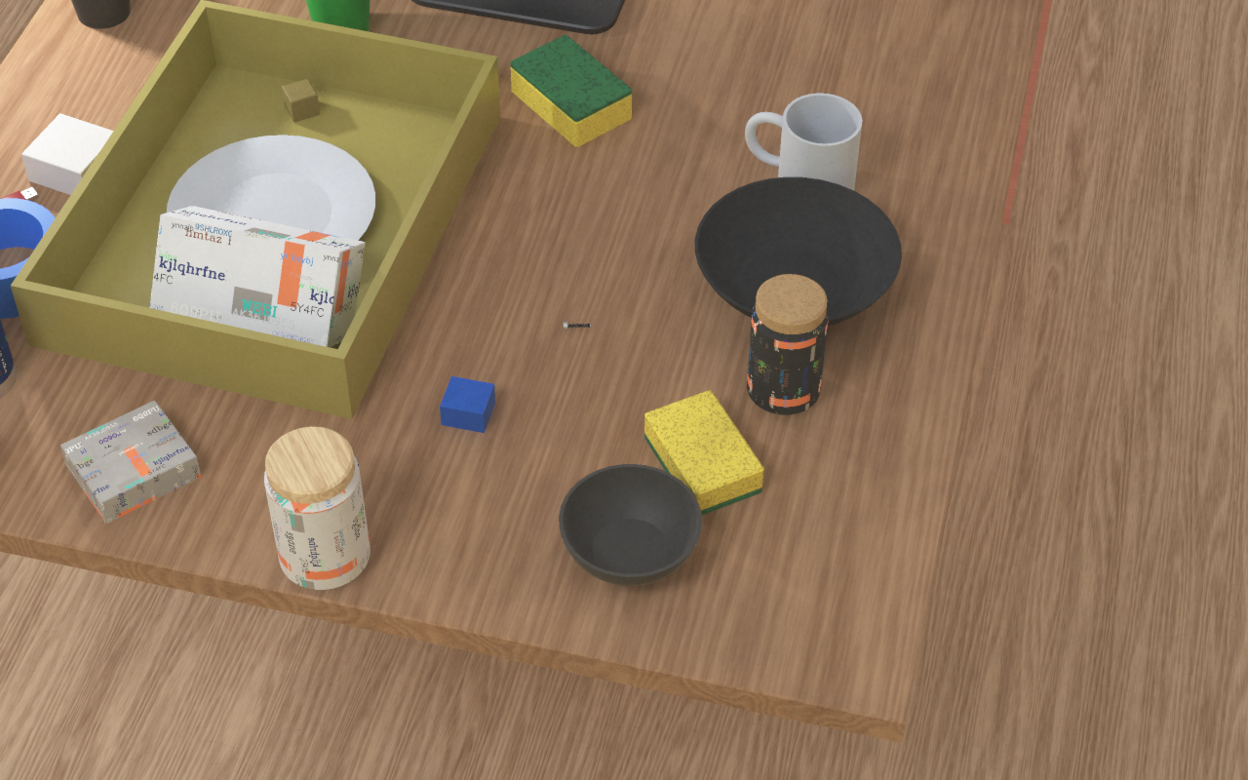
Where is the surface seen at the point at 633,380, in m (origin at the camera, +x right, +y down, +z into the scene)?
(0.008, -0.008, 1.844)

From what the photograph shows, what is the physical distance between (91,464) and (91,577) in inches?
39.82

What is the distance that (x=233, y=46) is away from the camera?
6.847 ft

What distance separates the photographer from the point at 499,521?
5.714ft

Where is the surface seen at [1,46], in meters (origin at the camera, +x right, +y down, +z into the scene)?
(-0.985, -0.544, 3.399)

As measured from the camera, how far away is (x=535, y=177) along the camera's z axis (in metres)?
2.012

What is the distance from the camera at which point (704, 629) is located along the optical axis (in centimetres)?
167.2

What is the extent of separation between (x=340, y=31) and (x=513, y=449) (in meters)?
0.492

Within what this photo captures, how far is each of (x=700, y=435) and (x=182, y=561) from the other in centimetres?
42.9

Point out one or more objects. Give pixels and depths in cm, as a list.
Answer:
- jar [787, 344]: 174.6 cm
- box [63, 153]: 198.0 cm

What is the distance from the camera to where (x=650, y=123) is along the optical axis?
2064 mm

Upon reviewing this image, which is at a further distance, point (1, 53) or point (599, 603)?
point (1, 53)

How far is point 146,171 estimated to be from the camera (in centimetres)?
200.7

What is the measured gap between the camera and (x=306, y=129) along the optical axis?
6.729ft

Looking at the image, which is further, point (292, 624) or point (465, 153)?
point (292, 624)

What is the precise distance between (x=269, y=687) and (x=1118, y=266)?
1350 mm

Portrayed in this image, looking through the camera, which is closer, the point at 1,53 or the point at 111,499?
the point at 111,499

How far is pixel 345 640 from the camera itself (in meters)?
2.648
